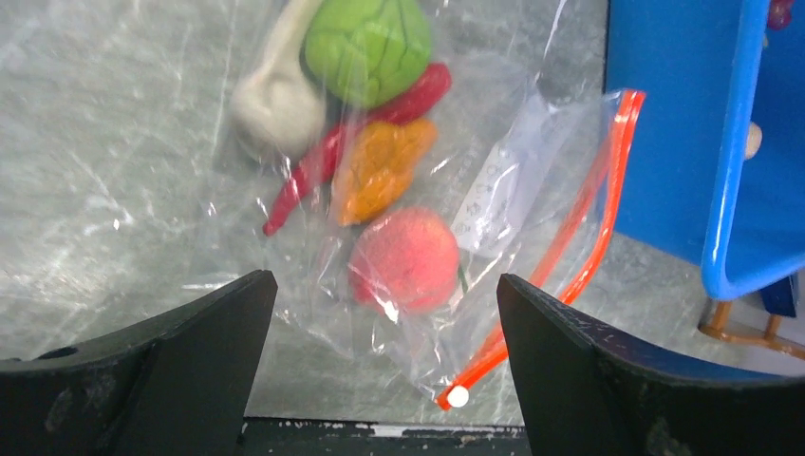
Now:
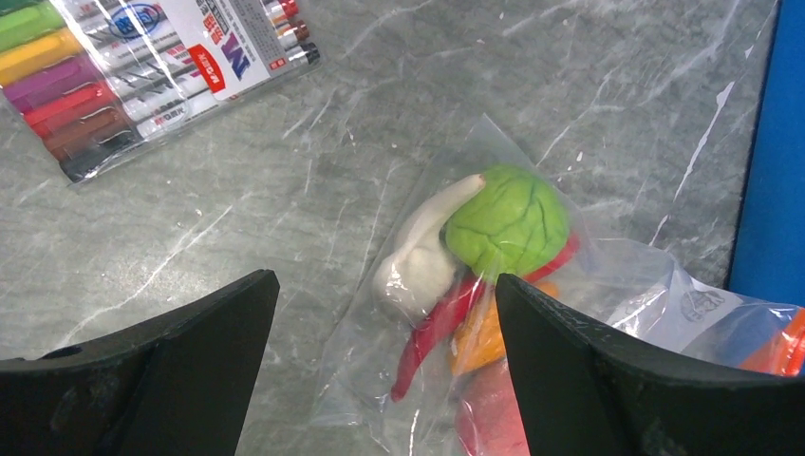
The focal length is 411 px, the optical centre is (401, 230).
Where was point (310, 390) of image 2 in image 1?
[176, 256]
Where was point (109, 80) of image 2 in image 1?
out of view
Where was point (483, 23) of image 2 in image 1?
out of view
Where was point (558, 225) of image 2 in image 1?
[415, 28]
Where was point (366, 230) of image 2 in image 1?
[219, 65]
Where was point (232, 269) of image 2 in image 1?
[51, 105]
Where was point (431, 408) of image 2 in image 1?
[321, 276]
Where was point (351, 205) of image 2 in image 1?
[197, 33]
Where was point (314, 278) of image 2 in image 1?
[163, 120]
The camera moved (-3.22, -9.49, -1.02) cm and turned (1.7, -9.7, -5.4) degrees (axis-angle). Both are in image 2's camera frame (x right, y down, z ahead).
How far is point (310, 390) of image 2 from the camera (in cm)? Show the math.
Same point in image 1: (176, 256)
Lens distortion: small
Without the rotation = (176, 256) rotated by (-1.7, 9.7, 5.4) degrees = (257, 249)
Disparity in y = 249 - 390 = -141 px
Pixels from centre = 249 - 230 = 19 px
Depth = (focal length * move down - pixels from centre * move ahead) / disparity = (411 * (-9.49) - 19 * (-1.02)) / (-141) = (-3900.39 - (-19.38)) / (-141) = -3881.01 / (-141) = 27.5 cm
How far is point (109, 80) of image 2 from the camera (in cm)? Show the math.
Same point in image 1: out of view, so can't triangulate
Depth ≈ 19.4 cm
